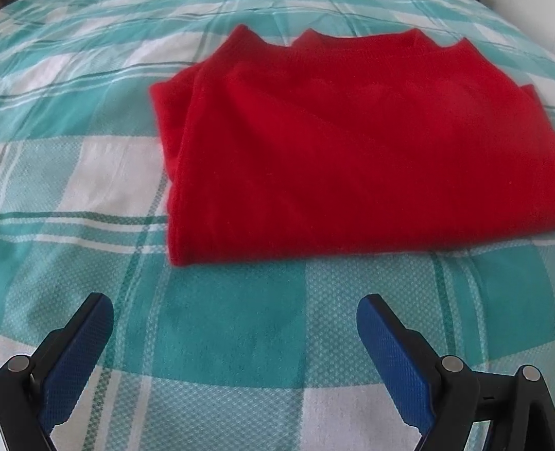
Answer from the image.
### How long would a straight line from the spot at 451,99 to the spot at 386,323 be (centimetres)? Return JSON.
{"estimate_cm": 23.2}

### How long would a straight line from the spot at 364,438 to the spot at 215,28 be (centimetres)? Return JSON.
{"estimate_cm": 40.6}

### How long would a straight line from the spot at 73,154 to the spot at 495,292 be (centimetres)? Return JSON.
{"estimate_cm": 31.3}

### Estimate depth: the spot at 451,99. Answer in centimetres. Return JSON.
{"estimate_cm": 23.7}

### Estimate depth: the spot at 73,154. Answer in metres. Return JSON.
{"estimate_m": 0.210}

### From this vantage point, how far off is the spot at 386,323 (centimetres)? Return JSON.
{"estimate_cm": 9.6}

